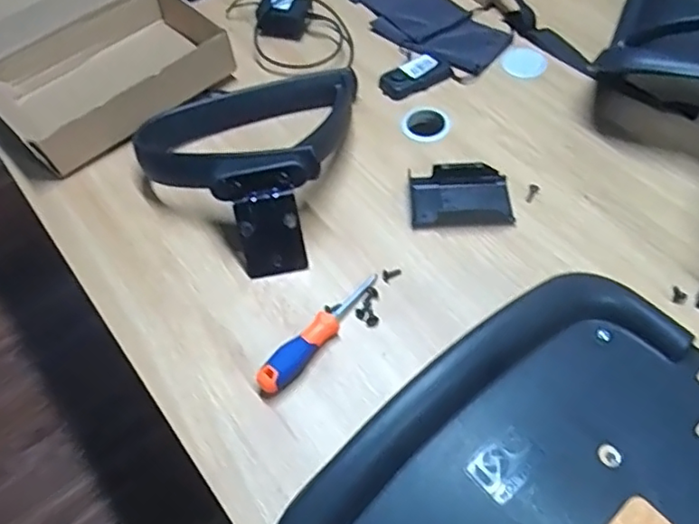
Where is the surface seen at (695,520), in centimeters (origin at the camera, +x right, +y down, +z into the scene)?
(27.9, 20.8, 47.7)

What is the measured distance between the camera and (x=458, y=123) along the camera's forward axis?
86.0 centimetres

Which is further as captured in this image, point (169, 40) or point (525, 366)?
point (169, 40)

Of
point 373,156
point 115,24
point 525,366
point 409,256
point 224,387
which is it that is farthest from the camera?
point 115,24

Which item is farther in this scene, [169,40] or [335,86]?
[169,40]

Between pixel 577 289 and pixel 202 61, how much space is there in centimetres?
61.9

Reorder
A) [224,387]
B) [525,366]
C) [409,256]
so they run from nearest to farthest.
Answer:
[525,366], [224,387], [409,256]

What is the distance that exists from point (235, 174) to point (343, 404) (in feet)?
0.923

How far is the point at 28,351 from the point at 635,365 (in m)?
1.538

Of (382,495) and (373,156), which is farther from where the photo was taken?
(373,156)

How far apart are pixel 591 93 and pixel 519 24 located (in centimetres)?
17.6

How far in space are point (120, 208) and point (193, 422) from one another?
35.6 centimetres

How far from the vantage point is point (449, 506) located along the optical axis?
47.9cm

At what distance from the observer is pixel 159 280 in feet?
2.502

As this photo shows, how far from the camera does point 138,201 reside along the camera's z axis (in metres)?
0.833

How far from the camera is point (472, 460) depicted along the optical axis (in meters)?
0.494

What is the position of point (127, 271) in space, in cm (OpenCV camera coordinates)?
(-29.4, 1.3, 78.7)

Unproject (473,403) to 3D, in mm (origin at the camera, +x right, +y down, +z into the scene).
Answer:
(108, 123, 516)

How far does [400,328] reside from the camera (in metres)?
0.667

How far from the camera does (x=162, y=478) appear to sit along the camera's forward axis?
134.3 cm

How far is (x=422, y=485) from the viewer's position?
0.486m

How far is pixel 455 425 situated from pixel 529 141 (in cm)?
48.1

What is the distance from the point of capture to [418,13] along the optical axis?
1.004m
